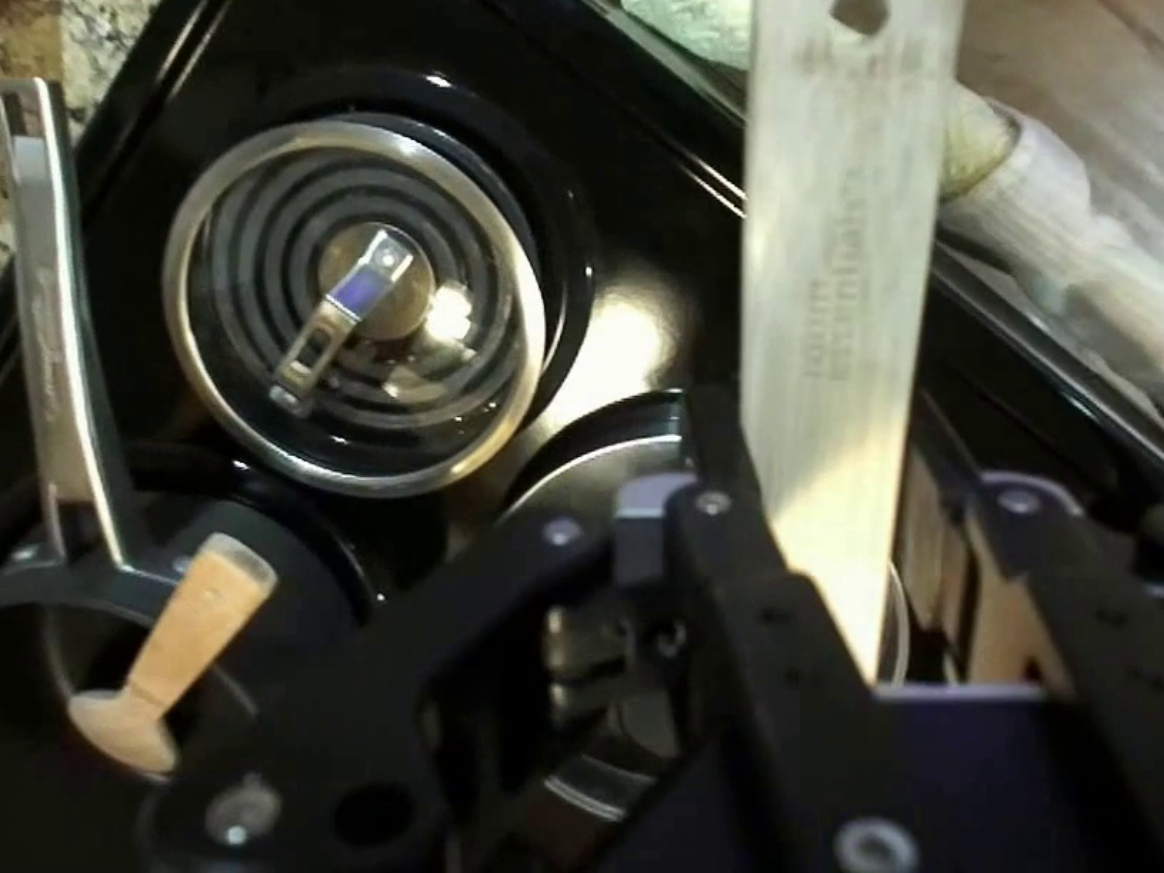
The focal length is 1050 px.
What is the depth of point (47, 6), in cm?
50.9
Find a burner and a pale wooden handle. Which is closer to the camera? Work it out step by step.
Burner: at (353, 292), depth ≈ 43.5 cm
Pale wooden handle: at (226, 585), depth ≈ 32.7 cm
Comparison: 32.7 < 43.5
Closer: pale wooden handle
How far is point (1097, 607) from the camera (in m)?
0.100
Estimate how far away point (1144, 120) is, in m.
1.352
